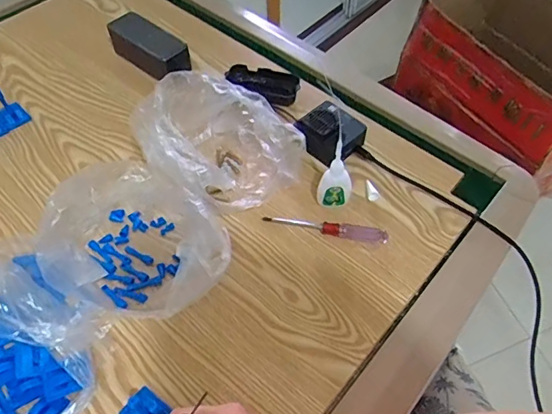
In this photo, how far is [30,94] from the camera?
0.728 m

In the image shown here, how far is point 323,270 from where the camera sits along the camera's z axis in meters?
0.553

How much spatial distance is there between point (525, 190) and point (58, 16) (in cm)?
80.0

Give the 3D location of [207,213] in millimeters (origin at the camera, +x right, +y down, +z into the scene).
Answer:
(-71, 7, 503)

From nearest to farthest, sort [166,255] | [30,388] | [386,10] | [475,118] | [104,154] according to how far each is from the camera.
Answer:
[30,388], [166,255], [104,154], [475,118], [386,10]

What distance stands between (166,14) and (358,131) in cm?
41.7

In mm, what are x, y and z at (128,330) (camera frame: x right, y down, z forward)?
(-155, 130, 512)

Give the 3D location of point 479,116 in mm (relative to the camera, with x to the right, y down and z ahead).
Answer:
(407, -182, 934)

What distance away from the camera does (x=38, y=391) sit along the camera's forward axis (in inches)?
18.52

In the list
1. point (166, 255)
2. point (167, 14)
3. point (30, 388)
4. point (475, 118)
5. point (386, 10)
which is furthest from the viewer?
point (386, 10)

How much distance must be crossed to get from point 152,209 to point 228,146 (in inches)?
5.36

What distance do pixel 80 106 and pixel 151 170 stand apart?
0.211 meters

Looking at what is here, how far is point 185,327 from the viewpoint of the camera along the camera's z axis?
20.29 inches

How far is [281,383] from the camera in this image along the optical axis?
481 mm

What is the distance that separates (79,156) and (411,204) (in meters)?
0.448

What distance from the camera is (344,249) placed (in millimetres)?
567

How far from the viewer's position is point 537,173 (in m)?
0.945

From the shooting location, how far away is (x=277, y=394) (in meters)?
0.474

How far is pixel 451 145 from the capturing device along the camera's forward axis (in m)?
0.669

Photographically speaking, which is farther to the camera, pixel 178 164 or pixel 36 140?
pixel 36 140

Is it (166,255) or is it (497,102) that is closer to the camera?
(166,255)

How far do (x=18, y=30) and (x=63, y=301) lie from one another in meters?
0.544

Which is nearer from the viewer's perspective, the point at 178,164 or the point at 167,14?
the point at 178,164
